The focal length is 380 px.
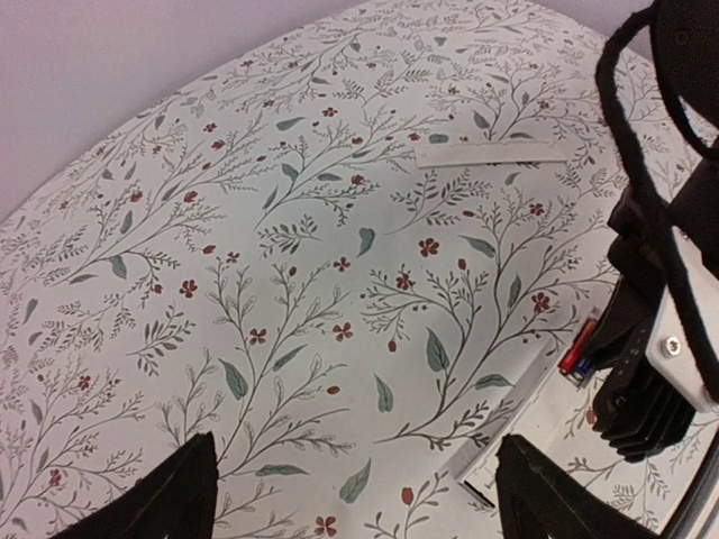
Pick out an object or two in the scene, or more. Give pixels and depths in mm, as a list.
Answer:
- thin white strip (489,154): 338 mm
- remote (544,407): 201 mm

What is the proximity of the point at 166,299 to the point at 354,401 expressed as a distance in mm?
176

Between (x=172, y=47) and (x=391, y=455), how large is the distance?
1.795 feet

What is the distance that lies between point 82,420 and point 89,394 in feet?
0.076

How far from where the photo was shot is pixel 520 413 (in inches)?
7.84

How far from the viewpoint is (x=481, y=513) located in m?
0.192

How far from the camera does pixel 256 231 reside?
12.53 inches

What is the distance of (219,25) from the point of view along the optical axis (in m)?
0.456

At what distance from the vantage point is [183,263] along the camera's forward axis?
31.0 cm

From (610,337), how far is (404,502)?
0.154 m

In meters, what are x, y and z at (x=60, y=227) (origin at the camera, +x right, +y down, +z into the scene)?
(-0.349, -0.043, 0.359)

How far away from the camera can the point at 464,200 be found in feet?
1.028

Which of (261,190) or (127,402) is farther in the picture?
(261,190)

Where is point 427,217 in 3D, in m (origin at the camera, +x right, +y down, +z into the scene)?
(0.058, -0.038, 0.308)

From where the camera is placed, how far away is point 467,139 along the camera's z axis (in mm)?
351

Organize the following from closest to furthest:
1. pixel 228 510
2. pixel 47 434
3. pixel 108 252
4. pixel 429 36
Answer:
pixel 228 510, pixel 47 434, pixel 108 252, pixel 429 36

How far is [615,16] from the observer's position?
46.1cm

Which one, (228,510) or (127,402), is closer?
(228,510)
